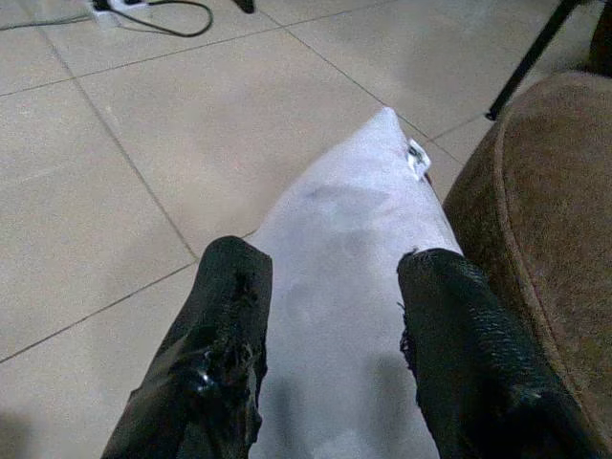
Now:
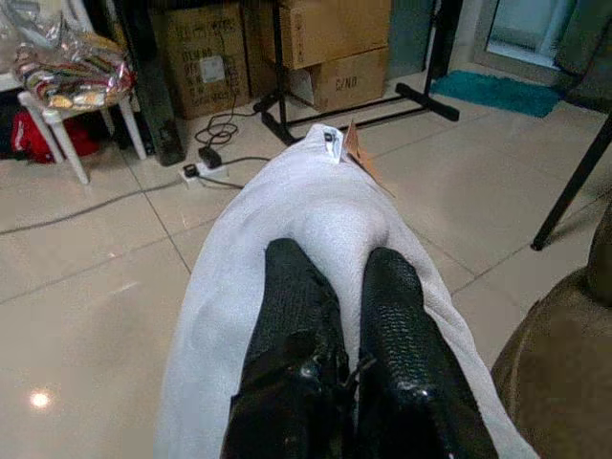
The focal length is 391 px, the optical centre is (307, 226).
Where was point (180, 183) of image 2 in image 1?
[87, 18]
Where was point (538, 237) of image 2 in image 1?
[494, 107]
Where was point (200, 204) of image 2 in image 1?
[114, 46]
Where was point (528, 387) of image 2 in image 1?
[523, 147]
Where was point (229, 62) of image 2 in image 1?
out of view
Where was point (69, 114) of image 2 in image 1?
out of view
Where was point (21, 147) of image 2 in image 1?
out of view
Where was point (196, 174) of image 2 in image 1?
[107, 7]
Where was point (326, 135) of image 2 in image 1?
moved
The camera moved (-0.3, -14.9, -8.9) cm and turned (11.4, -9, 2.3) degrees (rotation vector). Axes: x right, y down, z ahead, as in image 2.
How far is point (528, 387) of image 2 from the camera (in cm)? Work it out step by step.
Match in image 1: (523, 147)
Lens distortion: small
With the camera's turn undone = (523, 147) rotated by (-11.4, 9, -2.3) degrees = (603, 211)
Shift in y = 211 - 387 = -176 px
Pixels from centre = 211 - 226 = -15 px
Depth = (focal length · move down - pixels from centre · move ahead) / shift = (391 · (-14.9) - (-15) · (-8.9)) / (-176) = (-5825.9 - 133.5) / (-176) = -5959.4 / (-176) = 33.9 cm
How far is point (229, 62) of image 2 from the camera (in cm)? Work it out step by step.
Match in image 1: out of view, so can't triangulate
Depth ≈ 148.7 cm
